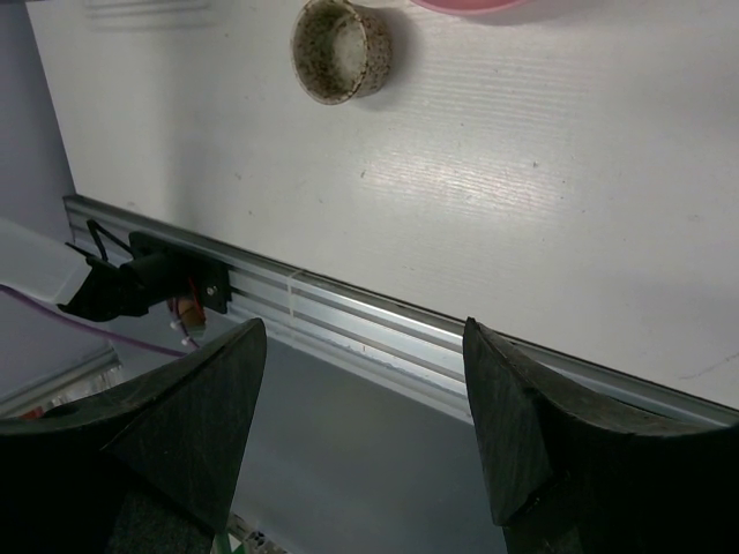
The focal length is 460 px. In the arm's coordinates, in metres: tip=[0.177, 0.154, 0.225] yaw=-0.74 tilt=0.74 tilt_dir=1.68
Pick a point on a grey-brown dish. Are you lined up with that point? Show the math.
Grey-brown dish: at (342, 43)
Spot straight below the gripper: (552, 197)
Error right in the picture ≈ -0.172 m
Error up in the picture ≈ 0.100 m
Picture right, in the arm's axes = (cos(yaw), sin(yaw)) = (cos(-0.74), sin(-0.74)) = (0.738, -0.674)
Picture up, in the arm's axes = (-sin(yaw), cos(yaw)) = (0.674, 0.738)
Move = error right × picture right + error up × picture up = -0.172 × (0.738, -0.674) + 0.100 × (0.674, 0.738) = (-0.060, 0.190) m
Goal = tip + move = (0.177, 0.154) + (-0.060, 0.190) = (0.117, 0.344) m
Distance to move = √((-0.060)² + 0.190²) = 0.199 m
Lined up (within 0.02 m)? 0.199 ≥ 0.02, so no
